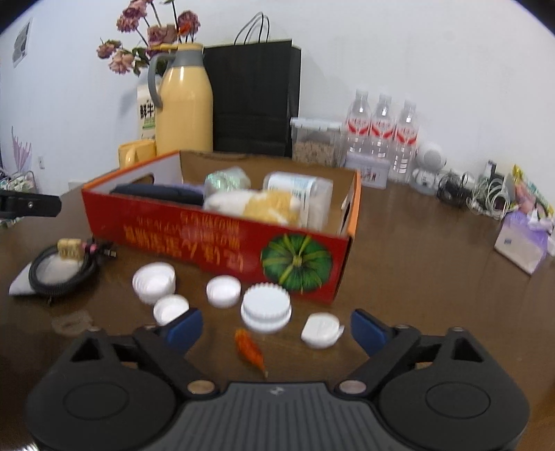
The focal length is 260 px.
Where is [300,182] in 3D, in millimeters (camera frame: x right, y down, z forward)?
(26, -81, 302)

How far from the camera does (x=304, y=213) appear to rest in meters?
0.31

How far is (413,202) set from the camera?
489mm

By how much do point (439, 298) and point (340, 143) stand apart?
0.43m

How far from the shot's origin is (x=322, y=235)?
0.609 ft

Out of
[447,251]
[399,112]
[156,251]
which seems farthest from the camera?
[399,112]

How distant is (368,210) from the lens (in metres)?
0.42

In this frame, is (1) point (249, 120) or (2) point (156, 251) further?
(1) point (249, 120)

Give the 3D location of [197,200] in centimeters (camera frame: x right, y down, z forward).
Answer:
(-11.1, -6.9, 34.0)

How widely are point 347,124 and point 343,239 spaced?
1.669 ft

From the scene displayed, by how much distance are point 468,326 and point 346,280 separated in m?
0.14

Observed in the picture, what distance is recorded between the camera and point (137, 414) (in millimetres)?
41

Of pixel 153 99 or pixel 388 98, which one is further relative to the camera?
pixel 388 98

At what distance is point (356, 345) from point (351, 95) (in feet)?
2.04

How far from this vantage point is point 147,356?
0.07 m

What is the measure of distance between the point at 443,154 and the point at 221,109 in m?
0.57

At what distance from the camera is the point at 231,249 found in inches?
8.63

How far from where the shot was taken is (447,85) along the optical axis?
0.46 metres

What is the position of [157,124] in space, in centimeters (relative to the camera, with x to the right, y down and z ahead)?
(-27.4, -28.5, 48.7)

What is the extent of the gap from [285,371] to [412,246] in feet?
0.85

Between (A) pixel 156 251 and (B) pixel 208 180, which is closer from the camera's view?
(A) pixel 156 251

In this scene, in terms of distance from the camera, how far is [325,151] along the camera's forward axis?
53.9 centimetres

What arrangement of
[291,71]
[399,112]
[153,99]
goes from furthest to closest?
1. [399,112]
2. [291,71]
3. [153,99]
